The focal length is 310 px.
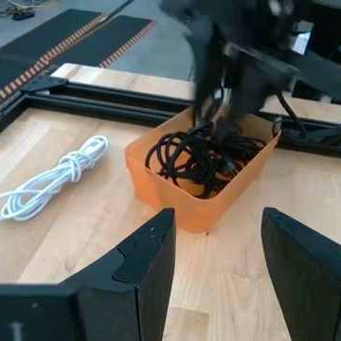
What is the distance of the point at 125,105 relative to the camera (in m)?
0.524

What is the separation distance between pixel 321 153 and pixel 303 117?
0.105 meters

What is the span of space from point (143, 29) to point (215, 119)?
3.164 metres

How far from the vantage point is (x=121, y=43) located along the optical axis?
282.9cm

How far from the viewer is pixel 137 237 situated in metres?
0.082

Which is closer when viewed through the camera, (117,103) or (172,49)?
(117,103)

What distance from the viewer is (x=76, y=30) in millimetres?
3025

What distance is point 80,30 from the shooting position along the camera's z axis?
3.030 m

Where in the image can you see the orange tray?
(201,194)

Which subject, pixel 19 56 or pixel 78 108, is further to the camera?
pixel 19 56

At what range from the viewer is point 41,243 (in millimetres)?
338

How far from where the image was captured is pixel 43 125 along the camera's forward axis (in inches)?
19.58

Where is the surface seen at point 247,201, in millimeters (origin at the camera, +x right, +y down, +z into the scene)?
(100, 40, 391)

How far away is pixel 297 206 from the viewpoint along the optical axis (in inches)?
15.23

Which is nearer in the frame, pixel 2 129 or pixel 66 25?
pixel 2 129

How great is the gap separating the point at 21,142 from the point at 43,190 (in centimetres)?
13.8

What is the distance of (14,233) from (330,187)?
404 millimetres

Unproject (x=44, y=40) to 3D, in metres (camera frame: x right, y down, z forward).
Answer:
(-1.119, -1.166, 2.809)
